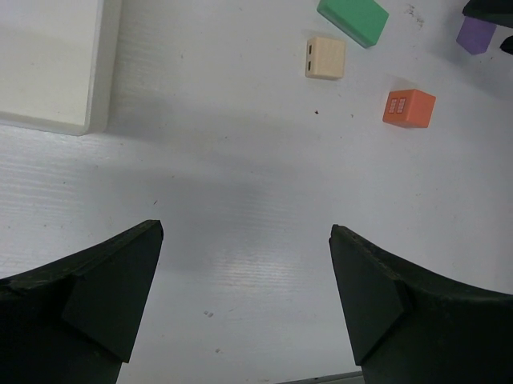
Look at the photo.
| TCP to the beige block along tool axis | 0.167 m |
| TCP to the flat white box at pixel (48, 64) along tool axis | 0.105 m |
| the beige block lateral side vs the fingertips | right |
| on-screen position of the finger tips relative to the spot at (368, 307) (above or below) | above |
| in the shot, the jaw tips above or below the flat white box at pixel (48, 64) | below |
